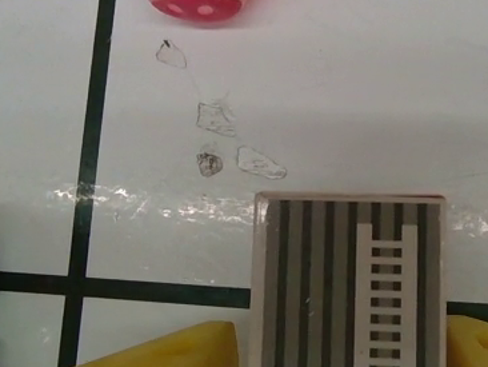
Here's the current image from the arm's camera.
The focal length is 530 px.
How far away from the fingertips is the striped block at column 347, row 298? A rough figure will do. about 1in
